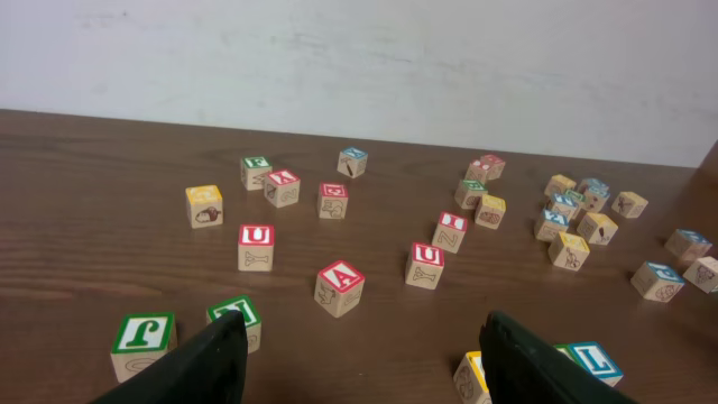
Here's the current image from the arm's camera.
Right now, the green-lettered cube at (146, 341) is nineteen centimetres from the gripper tips.
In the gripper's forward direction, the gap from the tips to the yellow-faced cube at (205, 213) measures twenty-five centimetres.
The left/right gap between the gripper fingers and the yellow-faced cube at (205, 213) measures fifteen centimetres left.
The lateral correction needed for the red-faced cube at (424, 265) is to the right.
